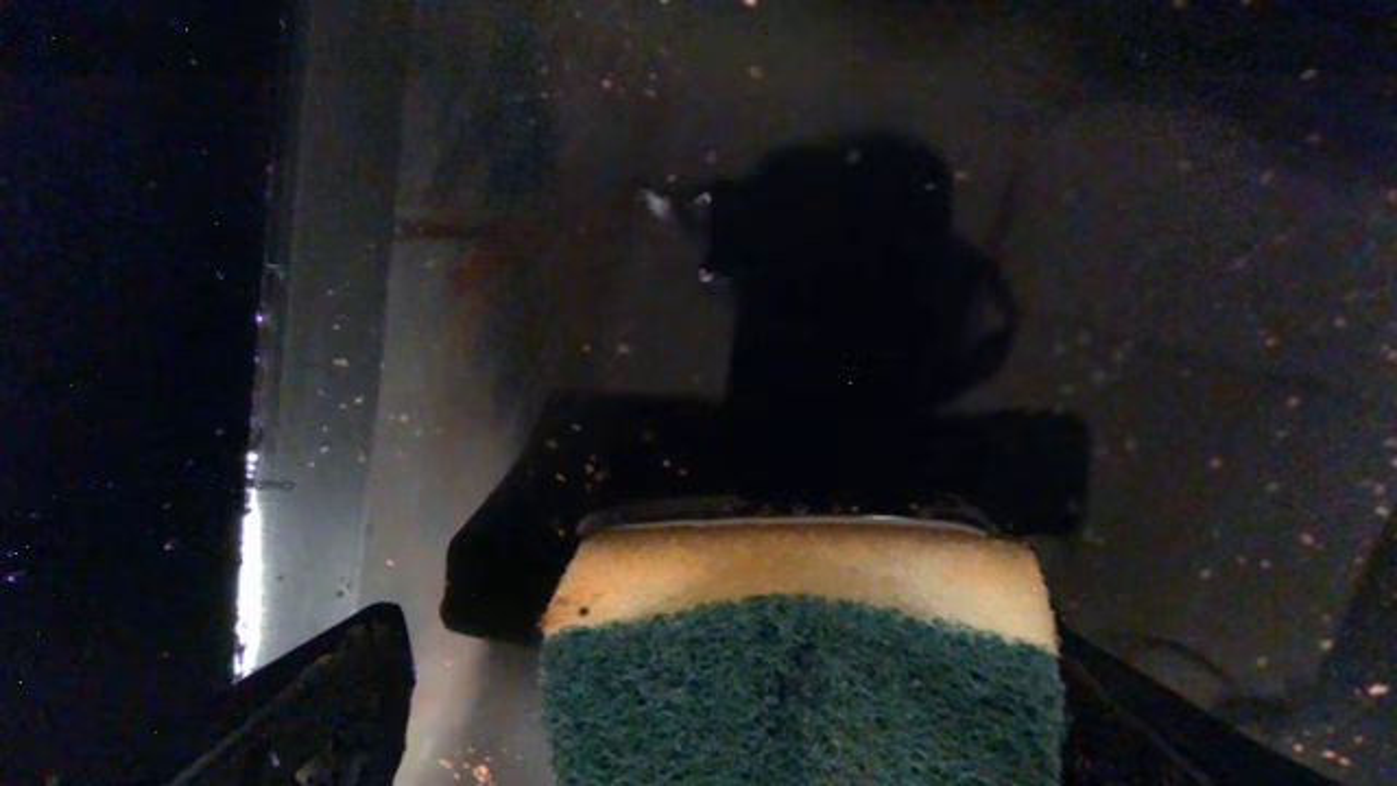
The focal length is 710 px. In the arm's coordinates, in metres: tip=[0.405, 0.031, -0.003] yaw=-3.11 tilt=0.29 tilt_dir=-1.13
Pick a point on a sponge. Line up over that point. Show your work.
Sponge: pixel (797, 669)
Spot straight below the gripper: (695, 645)
Gap right in the picture ≈ 0.013 m
Gap up in the picture ≈ 0.006 m (measured parallel to the ground, though from here the point appears below the landing spot)
Picture right, in the arm's axes = (cos(yaw), sin(yaw)) = (cos(-3.11), sin(-3.11)) = (-1.000, -0.032)
Picture up, in the arm's axes = (-sin(yaw), cos(yaw)) = (0.032, -1.000)
Move = gap right · picture right + gap up · picture up = 0.013 · (-1.000, -0.032) + 0.006 · (0.032, -1.000) = (-0.013, -0.006) m
New position = tip + move = (0.405, 0.031) + (-0.013, -0.006) = (0.392, 0.025) m
Distance to move = √((-0.013)² + (-0.006)²) = 0.014 m
Lined up already (within 0.02 m)? 0.014 < 0.02, so yes
